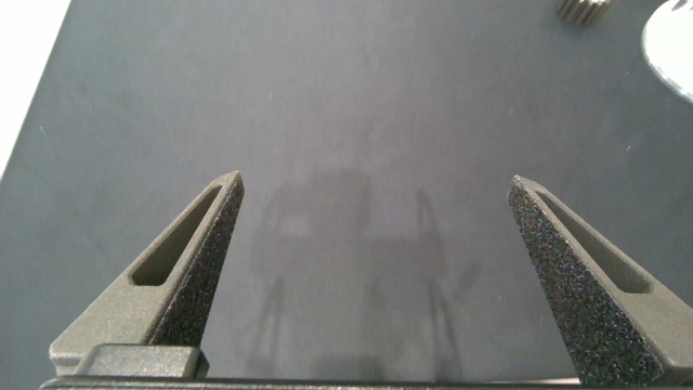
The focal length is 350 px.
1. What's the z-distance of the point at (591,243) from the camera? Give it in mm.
92 mm
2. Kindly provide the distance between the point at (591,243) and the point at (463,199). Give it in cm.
16.6 cm
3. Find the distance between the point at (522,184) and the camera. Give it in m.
0.116 m
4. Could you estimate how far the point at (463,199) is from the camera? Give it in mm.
257 mm
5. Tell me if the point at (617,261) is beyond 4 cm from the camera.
yes
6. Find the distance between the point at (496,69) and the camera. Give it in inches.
11.9 in
